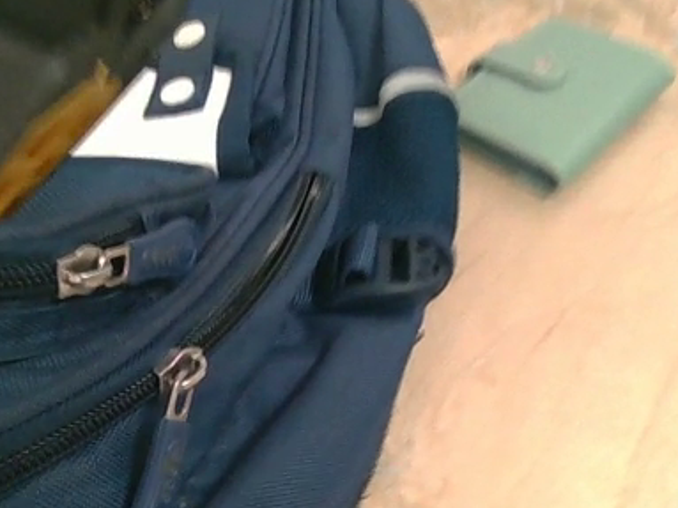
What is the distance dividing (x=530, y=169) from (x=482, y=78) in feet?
0.193

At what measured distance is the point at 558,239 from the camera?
1.052 feet

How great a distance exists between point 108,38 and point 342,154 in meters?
0.155

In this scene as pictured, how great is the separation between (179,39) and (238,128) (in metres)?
0.053

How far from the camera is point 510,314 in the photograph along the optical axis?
0.293 meters

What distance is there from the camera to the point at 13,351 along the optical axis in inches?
5.09

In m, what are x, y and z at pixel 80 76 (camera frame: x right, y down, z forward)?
(-0.035, -0.024, 0.093)

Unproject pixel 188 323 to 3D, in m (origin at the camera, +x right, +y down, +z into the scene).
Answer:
(-0.035, 0.016, 0.155)

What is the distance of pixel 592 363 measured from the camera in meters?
0.278

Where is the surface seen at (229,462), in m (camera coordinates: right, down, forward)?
(-0.027, 0.051, 0.163)

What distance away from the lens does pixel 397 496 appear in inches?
9.43

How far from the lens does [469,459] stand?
250mm

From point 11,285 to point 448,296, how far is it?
20.2 cm

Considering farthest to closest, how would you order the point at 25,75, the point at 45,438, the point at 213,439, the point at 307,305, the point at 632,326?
the point at 632,326 > the point at 307,305 > the point at 213,439 > the point at 45,438 > the point at 25,75

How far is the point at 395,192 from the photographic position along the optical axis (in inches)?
10.02

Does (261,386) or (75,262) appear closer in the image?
(75,262)

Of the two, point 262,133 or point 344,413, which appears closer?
point 344,413

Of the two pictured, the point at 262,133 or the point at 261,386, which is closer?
the point at 261,386

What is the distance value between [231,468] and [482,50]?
12.65 inches

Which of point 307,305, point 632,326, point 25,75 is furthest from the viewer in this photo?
point 632,326

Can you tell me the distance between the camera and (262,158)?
0.239m

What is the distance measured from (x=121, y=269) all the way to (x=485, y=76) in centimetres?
28.1

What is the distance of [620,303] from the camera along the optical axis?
11.76 inches
